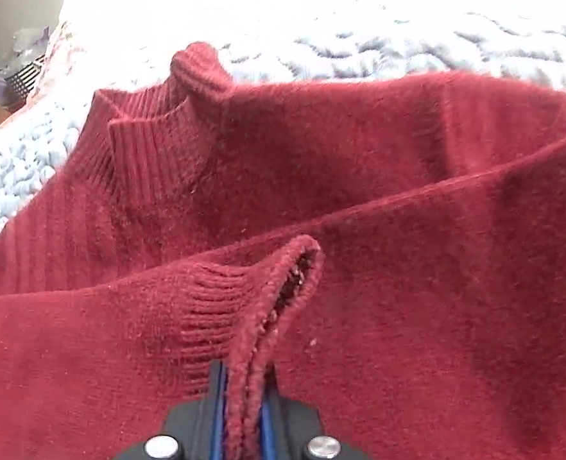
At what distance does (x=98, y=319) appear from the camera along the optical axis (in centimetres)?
15.2

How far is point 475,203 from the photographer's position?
139 millimetres

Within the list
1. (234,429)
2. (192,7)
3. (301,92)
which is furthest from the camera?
(192,7)

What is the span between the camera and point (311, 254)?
0.136m

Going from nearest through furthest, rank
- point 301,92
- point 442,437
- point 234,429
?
point 234,429
point 442,437
point 301,92

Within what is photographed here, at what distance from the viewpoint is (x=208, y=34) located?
0.254m

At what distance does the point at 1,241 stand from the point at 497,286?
36.2cm

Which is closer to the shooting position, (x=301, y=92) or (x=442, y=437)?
(x=442, y=437)

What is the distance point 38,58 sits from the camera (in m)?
1.592

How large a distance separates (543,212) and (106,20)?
1.011 metres

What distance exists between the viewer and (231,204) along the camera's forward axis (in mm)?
192

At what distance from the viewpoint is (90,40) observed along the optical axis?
80.2 centimetres

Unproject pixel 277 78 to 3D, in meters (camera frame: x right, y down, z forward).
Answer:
(-0.002, -0.084, 0.206)

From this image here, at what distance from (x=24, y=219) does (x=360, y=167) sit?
0.893 feet

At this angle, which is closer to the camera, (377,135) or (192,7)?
(377,135)

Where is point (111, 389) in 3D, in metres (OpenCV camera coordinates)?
(-0.069, 0.064, 0.138)

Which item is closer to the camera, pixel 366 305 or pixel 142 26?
pixel 366 305

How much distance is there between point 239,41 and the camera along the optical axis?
230 millimetres

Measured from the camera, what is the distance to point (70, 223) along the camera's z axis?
0.824 ft

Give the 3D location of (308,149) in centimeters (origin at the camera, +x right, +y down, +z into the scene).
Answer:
(1.1, -3.5, 16.7)

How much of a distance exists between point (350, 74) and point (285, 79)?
36 mm

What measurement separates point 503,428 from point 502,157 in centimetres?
10.9

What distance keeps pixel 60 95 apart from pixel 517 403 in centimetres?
45.1
